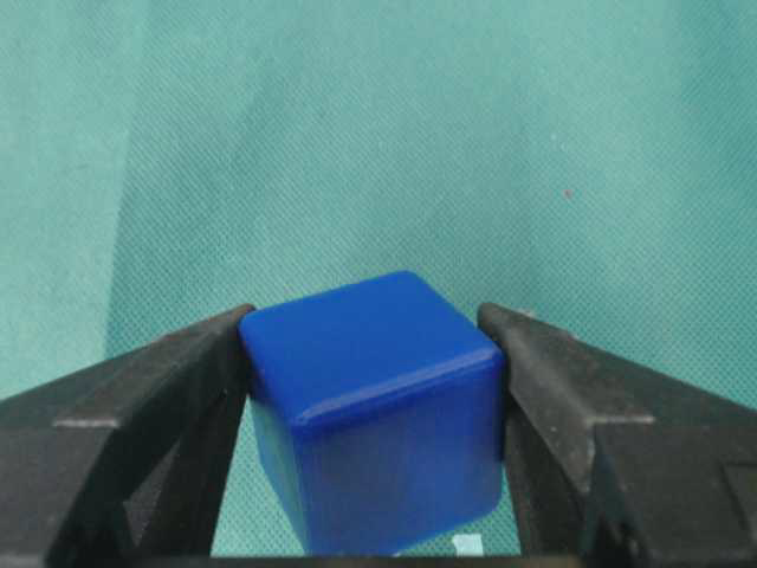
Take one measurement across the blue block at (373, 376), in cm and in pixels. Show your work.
True size: about 4.7 cm
Edges: (349, 286), (418, 542)
Size in pixels = sqrt((418 - 349)^2 + (542 - 286)^2) = 265 px
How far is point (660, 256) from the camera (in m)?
0.218
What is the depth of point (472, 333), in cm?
12.8
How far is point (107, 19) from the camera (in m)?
0.238
